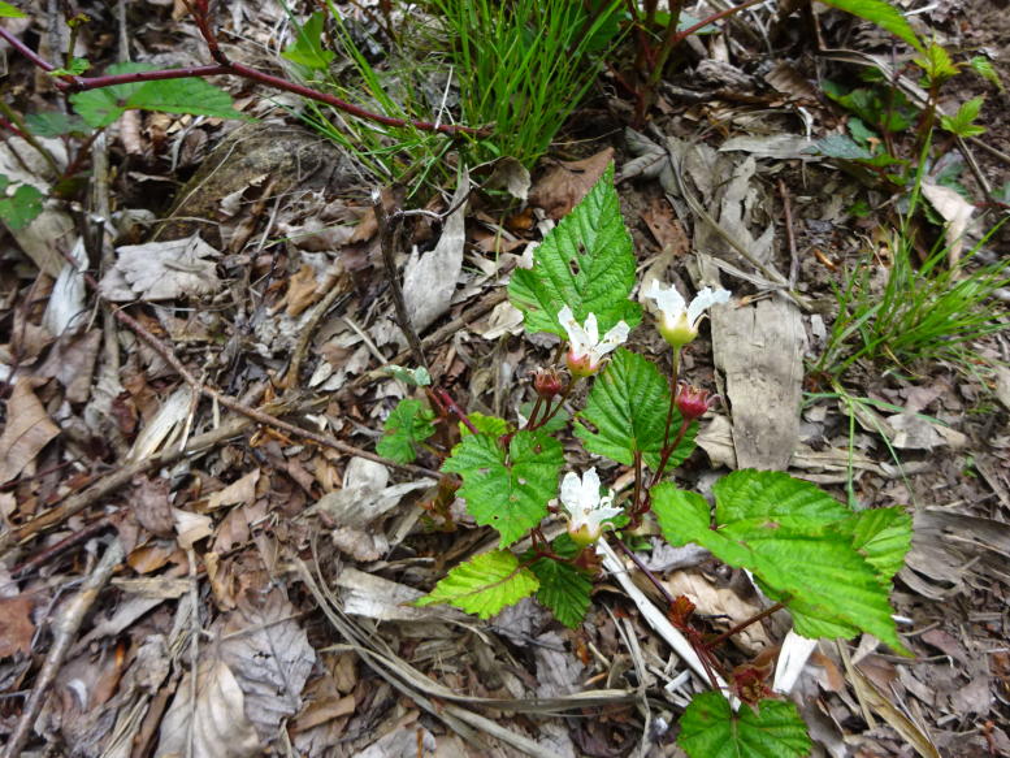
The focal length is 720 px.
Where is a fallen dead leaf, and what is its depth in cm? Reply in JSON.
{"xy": [437, 265], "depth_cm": 38.9}
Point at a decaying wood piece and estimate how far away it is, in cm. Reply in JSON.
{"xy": [762, 379], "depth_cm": 35.4}
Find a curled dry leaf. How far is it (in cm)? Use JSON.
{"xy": [267, 657], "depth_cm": 32.0}
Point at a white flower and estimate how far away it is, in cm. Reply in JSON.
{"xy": [586, 506], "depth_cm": 26.2}
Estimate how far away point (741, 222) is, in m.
0.400
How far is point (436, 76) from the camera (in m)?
0.446
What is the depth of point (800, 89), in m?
0.443
